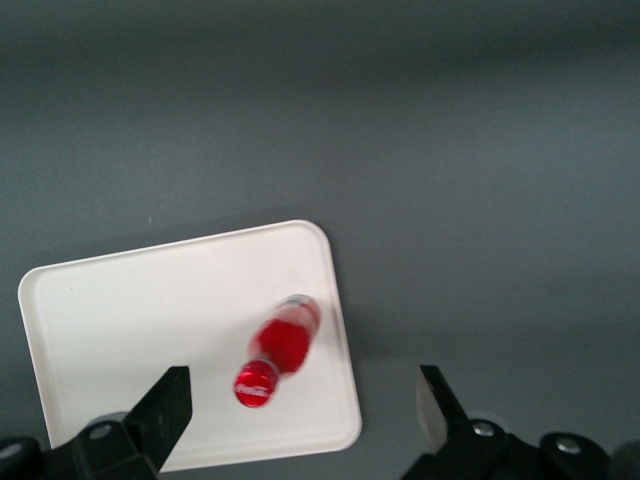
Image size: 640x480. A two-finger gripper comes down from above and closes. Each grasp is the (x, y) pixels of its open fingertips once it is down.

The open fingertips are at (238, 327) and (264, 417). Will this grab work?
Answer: Yes

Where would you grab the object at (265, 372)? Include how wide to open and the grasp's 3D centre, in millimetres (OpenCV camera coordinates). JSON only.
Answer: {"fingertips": [[235, 331], [303, 394]], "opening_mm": 62, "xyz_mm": [-37, 83, 261]}

